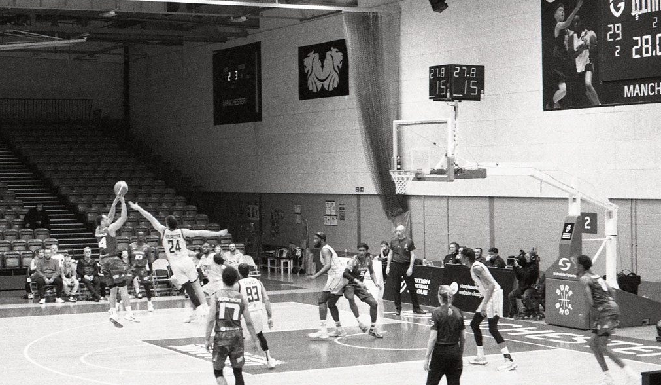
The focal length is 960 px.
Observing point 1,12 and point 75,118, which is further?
point 75,118

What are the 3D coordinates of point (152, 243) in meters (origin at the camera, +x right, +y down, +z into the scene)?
(-5.10, 1.47, 27.28)

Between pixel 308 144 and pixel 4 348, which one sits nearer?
pixel 4 348

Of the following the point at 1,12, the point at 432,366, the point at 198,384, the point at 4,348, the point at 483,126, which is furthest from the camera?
the point at 1,12

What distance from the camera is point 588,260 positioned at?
12.2 metres

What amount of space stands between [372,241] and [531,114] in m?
6.97

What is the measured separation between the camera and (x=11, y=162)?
34.5 m

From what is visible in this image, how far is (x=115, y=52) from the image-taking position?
39051 mm

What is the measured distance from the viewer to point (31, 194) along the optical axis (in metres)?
32.3

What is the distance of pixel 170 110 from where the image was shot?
121ft

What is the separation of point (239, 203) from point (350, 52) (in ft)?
30.5

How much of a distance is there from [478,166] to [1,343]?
9667 millimetres

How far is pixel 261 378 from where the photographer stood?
43.7 feet

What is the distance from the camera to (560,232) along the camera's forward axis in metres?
21.5

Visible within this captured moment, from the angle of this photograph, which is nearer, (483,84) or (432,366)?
(432,366)

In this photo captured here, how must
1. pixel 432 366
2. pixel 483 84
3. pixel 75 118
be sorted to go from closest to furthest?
1. pixel 432 366
2. pixel 483 84
3. pixel 75 118

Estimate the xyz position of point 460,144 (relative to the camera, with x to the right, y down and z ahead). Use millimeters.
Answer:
(3265, -1206, 24179)

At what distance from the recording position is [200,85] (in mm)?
34815

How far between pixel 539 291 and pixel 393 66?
8512 mm

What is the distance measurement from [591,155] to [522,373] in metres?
8.21

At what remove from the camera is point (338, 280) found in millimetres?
16384

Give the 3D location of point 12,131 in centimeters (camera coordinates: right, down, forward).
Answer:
(-1196, -230, 3578)

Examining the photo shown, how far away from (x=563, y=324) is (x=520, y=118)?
5.73 metres
